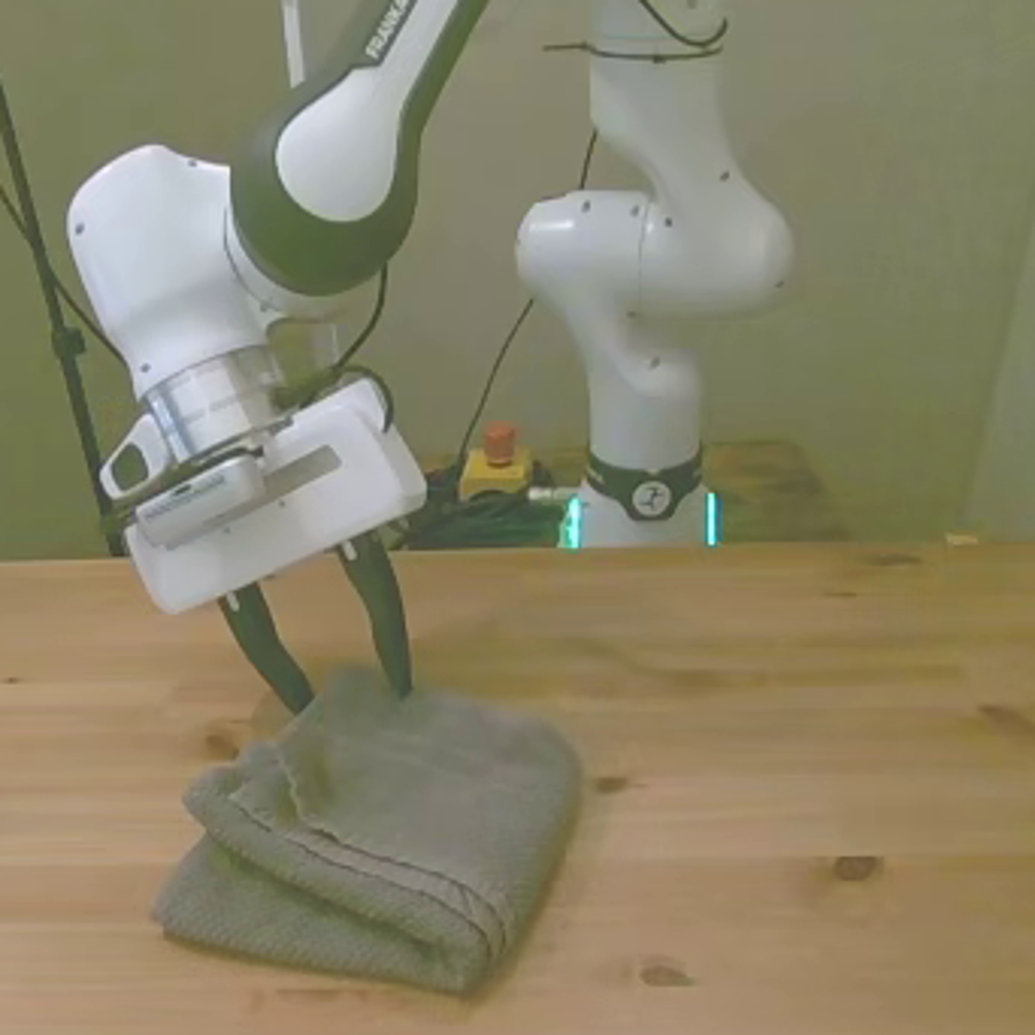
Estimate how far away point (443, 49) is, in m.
0.652
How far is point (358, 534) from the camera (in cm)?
70.3
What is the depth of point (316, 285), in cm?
64.1
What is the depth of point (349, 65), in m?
0.630
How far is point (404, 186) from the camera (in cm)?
63.3
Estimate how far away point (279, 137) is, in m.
0.611
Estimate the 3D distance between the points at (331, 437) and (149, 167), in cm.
18.3
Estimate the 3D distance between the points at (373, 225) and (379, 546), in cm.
18.5
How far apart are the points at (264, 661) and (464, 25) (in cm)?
38.7
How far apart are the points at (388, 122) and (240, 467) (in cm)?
20.7
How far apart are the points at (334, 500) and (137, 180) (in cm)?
20.9
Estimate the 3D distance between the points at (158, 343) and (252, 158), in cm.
12.1
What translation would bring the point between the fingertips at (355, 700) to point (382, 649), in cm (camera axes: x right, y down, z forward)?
2.0, -3.3, -3.3
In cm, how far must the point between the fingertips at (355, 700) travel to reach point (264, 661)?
6.3
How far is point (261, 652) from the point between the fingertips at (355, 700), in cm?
6.7
